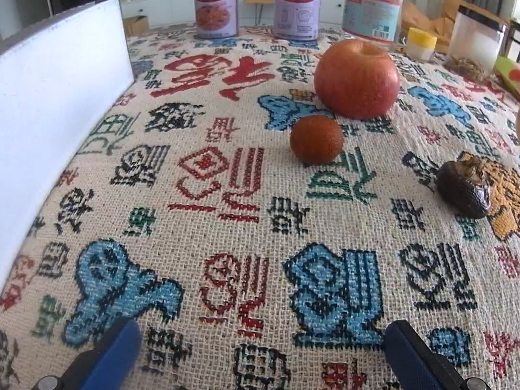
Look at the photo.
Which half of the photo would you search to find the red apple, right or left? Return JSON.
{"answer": "right"}

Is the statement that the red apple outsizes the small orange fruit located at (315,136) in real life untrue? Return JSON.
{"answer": "no"}

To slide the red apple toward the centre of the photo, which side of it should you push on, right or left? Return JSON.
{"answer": "right"}

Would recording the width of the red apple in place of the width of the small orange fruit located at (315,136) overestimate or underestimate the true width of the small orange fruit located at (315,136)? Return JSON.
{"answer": "overestimate"}

